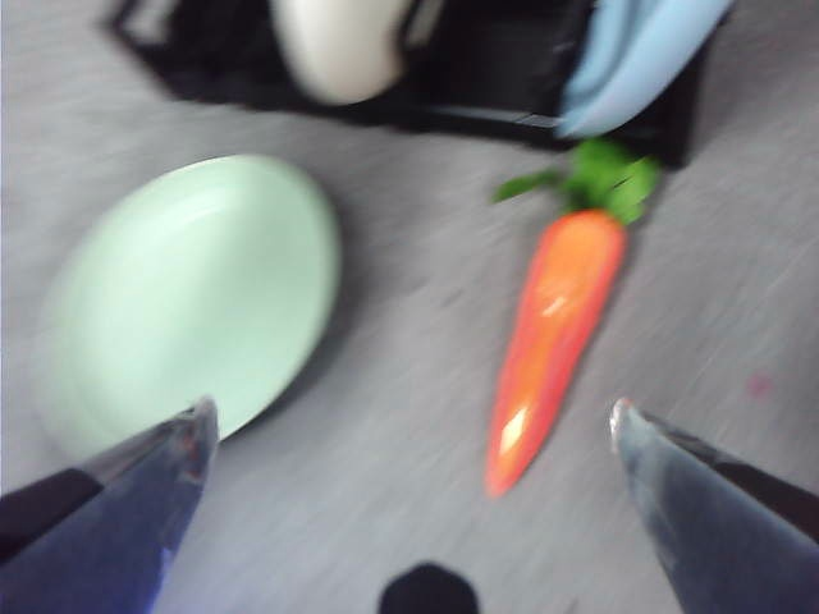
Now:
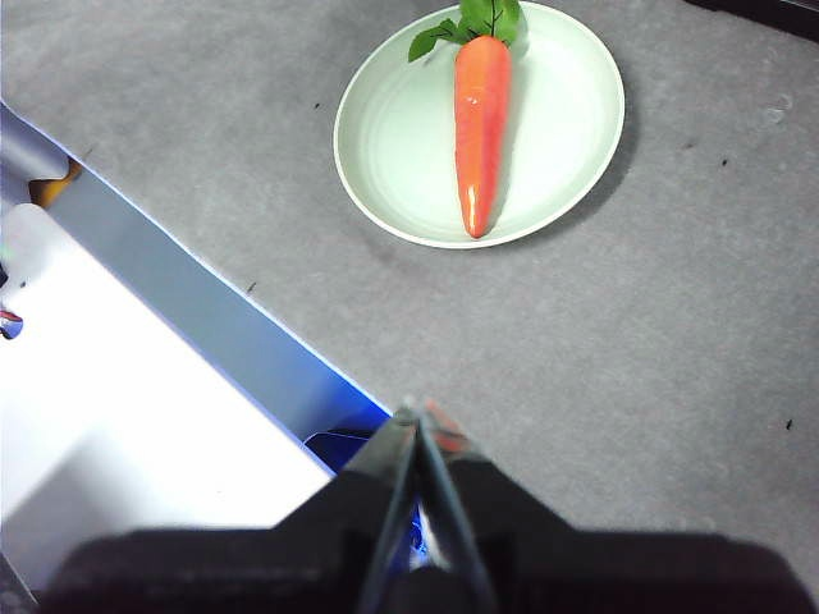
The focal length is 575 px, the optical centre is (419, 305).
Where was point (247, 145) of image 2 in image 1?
out of view
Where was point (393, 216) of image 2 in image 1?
hidden
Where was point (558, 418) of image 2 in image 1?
out of view
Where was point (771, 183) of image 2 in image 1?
[500, 313]
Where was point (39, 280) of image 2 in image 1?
out of view
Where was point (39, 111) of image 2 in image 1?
out of view
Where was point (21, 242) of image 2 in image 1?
out of view
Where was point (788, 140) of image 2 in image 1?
[510, 259]
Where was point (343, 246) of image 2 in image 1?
hidden
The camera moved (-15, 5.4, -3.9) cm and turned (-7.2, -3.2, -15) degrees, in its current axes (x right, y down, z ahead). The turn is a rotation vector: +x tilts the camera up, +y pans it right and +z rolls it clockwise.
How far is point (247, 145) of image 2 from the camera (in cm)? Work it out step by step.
Same point in image 1: out of view, so can't triangulate
Depth ≈ 46.4 cm
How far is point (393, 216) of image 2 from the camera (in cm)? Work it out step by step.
Same point in image 1: hidden, so can't triangulate
Depth ≈ 40.8 cm
